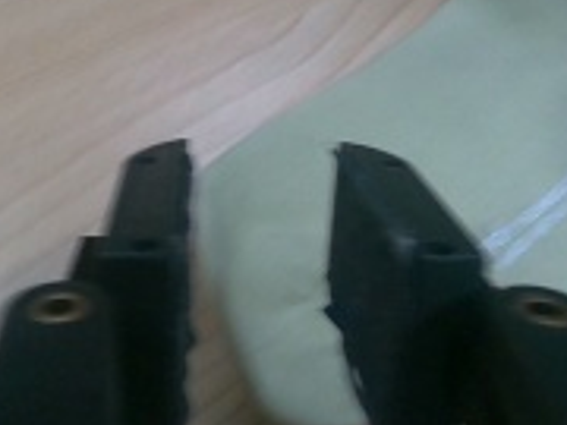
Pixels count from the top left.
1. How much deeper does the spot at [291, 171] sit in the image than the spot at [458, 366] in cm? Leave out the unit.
8.7
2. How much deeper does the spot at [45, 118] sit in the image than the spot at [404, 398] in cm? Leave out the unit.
7.9
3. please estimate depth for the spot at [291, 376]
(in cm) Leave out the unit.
14.5
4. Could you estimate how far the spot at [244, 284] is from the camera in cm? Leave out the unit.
15.3
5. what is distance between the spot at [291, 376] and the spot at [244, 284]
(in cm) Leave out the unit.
2.2
